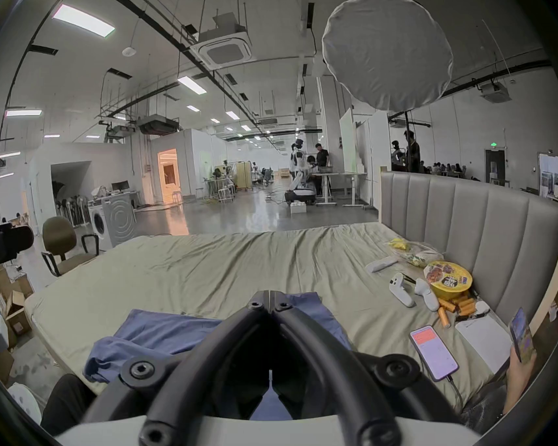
the point at (143, 209) distance from viewpoint	583 centimeters
the point at (296, 183) depth estimate	421 centimeters
the point at (273, 262) z-depth	80 centimeters
depth reading for the point at (331, 87)	490 centimeters
